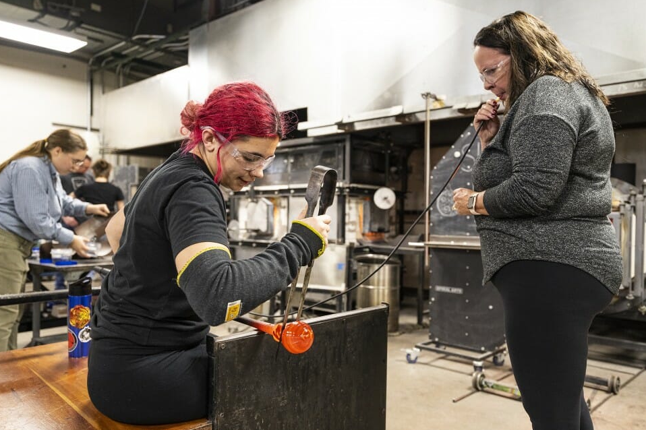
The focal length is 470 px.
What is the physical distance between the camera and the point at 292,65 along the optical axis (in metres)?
5.14

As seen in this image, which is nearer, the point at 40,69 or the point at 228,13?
the point at 228,13

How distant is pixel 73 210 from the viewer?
10.7 feet

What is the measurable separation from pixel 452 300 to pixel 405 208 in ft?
9.58

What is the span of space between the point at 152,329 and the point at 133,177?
7.46 m

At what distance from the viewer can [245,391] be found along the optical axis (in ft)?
3.55

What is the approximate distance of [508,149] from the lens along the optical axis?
1.19 metres

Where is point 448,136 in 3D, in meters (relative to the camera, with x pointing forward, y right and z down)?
(5.52, 1.47, -0.92)

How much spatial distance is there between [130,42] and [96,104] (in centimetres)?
165

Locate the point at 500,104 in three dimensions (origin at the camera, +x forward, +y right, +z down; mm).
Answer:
(1479, 557, -347)

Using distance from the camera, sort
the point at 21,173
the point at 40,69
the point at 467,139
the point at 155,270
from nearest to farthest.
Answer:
1. the point at 155,270
2. the point at 21,173
3. the point at 467,139
4. the point at 40,69

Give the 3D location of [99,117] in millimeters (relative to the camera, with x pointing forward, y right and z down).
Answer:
(8696, -4077, -1778)

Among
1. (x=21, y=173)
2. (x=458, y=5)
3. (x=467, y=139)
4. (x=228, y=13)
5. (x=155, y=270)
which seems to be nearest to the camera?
(x=155, y=270)

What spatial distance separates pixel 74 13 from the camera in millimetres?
6658

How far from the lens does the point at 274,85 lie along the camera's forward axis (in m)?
5.36

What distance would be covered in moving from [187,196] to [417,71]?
3.99m

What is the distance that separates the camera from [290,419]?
3.82 ft

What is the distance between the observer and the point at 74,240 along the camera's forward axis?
3.04 metres

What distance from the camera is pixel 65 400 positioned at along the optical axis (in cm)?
116

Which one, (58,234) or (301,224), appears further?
(58,234)

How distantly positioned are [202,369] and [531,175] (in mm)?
858

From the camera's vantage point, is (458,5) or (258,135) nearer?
(258,135)

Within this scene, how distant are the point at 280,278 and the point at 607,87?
9.87ft
